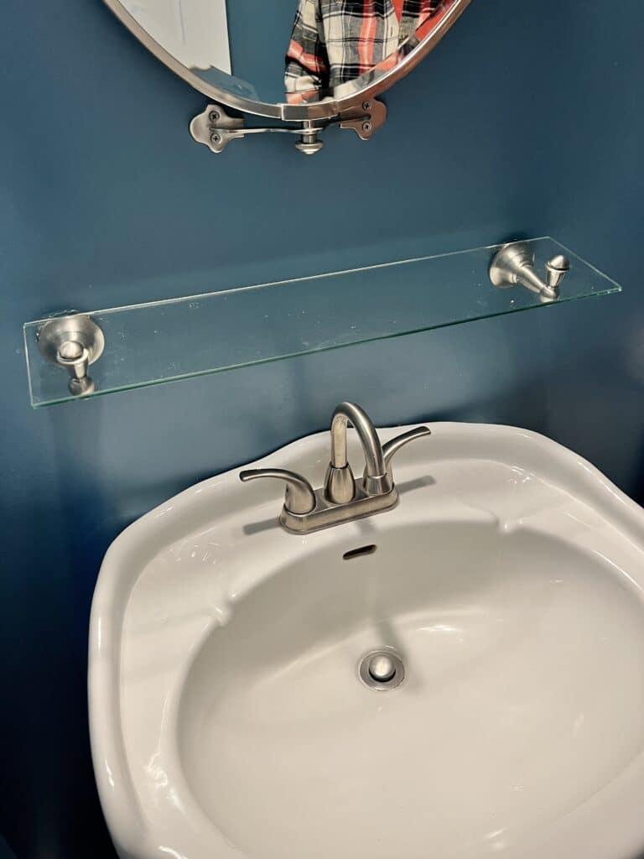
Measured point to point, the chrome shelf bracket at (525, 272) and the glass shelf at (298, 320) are 24.6 cm apart.
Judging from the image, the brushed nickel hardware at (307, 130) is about 17.7 cm long.
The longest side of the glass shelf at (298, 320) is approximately 57.3 cm.
